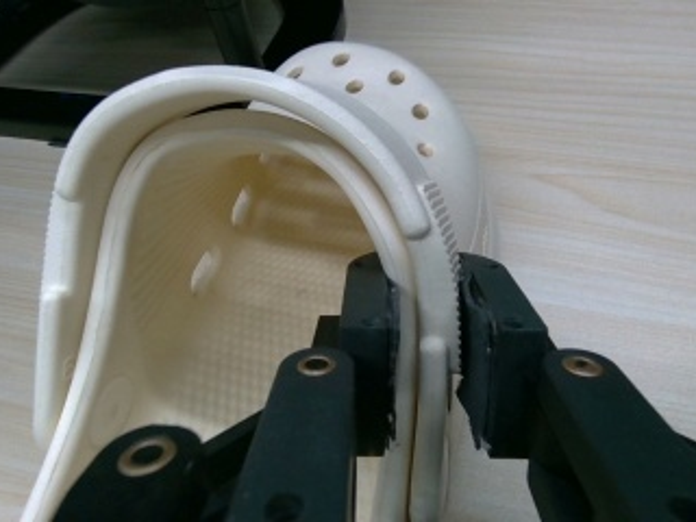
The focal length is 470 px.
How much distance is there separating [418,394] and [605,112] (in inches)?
8.93

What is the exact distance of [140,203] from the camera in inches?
4.54

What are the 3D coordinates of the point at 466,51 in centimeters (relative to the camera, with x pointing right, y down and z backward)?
(7.4, -13.0, -28.7)

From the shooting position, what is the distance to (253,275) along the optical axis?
0.19m

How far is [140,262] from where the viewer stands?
5.05 inches

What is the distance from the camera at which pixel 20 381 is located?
197 millimetres

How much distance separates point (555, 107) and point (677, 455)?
0.24m

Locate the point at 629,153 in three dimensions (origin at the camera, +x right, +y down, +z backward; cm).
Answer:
(14.1, -5.4, -22.5)

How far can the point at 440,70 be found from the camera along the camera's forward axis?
0.915 ft

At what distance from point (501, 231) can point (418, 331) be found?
0.434 feet

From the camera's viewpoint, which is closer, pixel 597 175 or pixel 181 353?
pixel 181 353

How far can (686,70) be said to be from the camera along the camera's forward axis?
25.5 cm

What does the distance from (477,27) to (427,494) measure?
0.983 ft

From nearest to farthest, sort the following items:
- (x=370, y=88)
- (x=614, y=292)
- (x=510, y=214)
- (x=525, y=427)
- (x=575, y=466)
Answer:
1. (x=575, y=466)
2. (x=525, y=427)
3. (x=370, y=88)
4. (x=614, y=292)
5. (x=510, y=214)

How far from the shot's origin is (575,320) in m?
0.18

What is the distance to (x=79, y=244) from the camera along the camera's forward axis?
10.5cm

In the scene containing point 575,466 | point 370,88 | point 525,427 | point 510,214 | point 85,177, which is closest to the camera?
point 575,466

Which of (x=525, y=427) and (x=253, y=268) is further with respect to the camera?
(x=253, y=268)

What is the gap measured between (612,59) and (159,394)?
294mm

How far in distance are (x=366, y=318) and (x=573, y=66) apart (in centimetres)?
26.1

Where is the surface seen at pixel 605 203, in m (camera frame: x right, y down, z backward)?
(0.119, -0.027, -0.209)

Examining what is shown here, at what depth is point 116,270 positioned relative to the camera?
11.6 cm

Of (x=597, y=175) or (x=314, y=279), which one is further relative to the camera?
(x=597, y=175)
